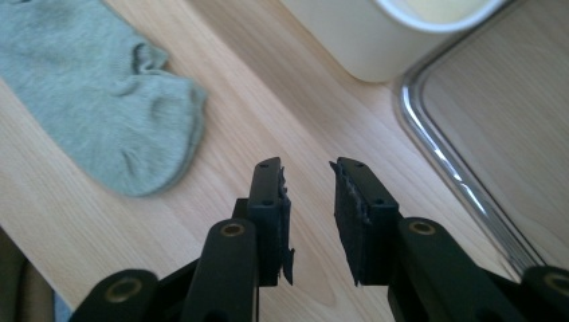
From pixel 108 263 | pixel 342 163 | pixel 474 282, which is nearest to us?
pixel 474 282

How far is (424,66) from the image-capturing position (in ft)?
0.603

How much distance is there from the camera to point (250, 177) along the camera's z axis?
0.179 m

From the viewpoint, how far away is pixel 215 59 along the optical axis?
0.603 feet

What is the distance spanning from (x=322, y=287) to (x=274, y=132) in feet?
0.322

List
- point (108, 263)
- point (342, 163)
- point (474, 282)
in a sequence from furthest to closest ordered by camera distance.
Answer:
point (108, 263), point (342, 163), point (474, 282)

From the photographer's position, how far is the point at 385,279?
0.075 m

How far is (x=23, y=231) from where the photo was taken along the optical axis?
0.175 metres

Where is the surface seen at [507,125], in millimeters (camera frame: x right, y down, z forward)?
(140, -22, 181)

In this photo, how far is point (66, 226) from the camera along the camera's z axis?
17.6 centimetres

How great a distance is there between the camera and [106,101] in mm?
181

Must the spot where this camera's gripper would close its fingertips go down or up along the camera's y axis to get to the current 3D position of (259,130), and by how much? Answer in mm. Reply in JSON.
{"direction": "up", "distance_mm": 25}

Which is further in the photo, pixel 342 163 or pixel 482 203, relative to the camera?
pixel 482 203

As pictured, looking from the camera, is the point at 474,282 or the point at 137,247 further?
the point at 137,247

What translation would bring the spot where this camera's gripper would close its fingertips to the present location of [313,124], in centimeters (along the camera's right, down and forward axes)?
(0.9, -2.9, 6.9)

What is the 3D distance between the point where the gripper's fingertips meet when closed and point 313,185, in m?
0.067

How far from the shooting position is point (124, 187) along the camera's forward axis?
0.177 metres

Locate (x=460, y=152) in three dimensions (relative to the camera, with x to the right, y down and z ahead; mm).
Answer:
(110, -5, 180)

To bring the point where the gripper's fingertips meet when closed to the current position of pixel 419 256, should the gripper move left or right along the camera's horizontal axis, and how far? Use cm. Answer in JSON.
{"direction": "right", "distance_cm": 1.8}

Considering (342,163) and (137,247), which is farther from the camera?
(137,247)

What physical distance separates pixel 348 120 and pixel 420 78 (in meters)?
0.053

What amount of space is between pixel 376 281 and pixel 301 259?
10.4 cm

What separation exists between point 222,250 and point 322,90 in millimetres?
140

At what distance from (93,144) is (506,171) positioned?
0.256 meters

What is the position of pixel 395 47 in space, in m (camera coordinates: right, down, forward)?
(0.049, -0.050, 0.128)

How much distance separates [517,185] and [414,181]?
0.064 m

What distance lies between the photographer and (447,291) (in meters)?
0.050
